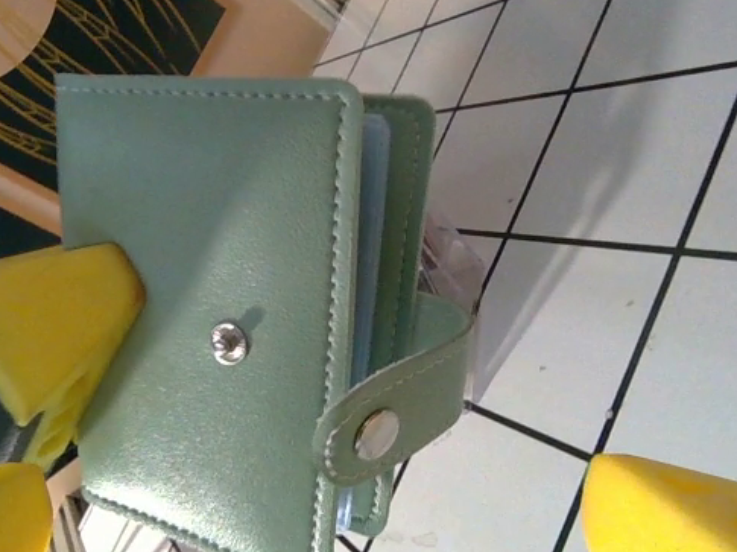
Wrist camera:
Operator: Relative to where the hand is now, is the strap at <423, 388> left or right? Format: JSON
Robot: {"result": "right"}
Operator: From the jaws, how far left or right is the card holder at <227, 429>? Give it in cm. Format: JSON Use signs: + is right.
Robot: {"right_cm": -1.7}
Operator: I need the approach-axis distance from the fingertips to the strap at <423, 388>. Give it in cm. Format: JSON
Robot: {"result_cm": 2.6}
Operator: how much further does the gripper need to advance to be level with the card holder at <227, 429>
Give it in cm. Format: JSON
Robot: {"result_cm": 2.9}
